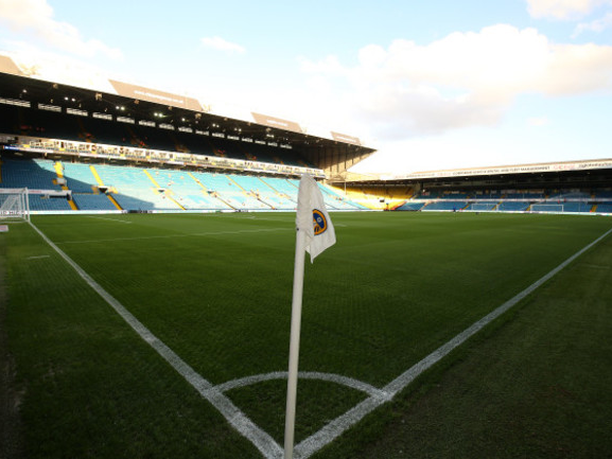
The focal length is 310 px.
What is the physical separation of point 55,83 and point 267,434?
4090cm

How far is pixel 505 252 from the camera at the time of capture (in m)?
10.2

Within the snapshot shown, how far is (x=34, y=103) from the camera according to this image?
3939cm

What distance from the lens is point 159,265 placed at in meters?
7.85

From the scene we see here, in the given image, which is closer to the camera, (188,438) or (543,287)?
(188,438)

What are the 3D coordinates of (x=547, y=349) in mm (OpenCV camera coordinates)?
(2690, 1332, 3380)

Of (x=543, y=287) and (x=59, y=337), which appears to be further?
(x=543, y=287)

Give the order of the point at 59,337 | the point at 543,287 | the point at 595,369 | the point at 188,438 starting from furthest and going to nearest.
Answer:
the point at 543,287, the point at 59,337, the point at 595,369, the point at 188,438

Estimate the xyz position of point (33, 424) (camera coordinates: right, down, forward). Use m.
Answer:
(-1.92, 1.38, 2.26)

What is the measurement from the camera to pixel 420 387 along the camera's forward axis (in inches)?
105

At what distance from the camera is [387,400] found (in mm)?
2482

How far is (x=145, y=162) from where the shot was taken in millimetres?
47141

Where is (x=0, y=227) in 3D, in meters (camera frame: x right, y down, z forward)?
(-16.95, -0.12, 17.81)

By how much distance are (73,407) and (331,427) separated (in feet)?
6.48

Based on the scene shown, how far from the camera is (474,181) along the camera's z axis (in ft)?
206

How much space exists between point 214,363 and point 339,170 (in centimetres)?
6610

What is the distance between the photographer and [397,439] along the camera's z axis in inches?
81.6

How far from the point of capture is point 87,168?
40795 mm

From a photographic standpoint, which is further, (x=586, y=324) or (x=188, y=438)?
(x=586, y=324)

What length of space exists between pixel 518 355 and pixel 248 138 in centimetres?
5968

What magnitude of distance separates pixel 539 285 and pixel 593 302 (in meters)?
1.09

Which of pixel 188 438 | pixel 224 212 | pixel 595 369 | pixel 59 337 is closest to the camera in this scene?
pixel 188 438

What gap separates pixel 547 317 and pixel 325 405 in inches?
152
